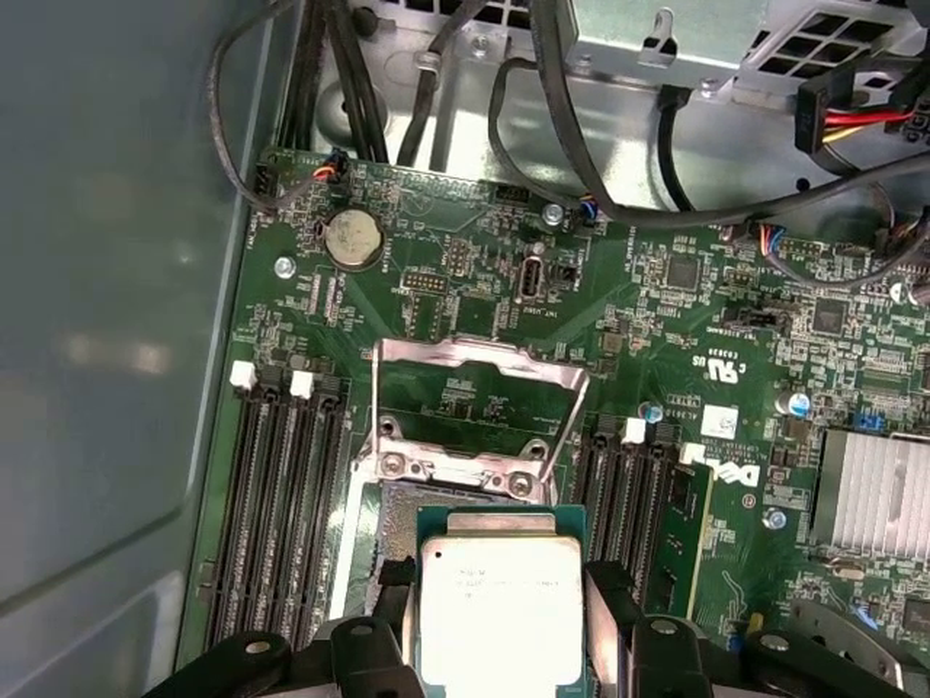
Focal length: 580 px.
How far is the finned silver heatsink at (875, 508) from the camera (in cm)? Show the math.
Real span ~ 4.2 cm
Opposite edges: (870, 551), (885, 437)
Apparent span = sqrt((885 - 870)**2 + (551 - 437)**2) = 115 px
Distance = focal length * real span / apparent span = 580 * 4.2 / 115 = 21.2 cm
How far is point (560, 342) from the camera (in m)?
0.213
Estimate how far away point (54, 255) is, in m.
0.117
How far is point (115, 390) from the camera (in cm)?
14.9
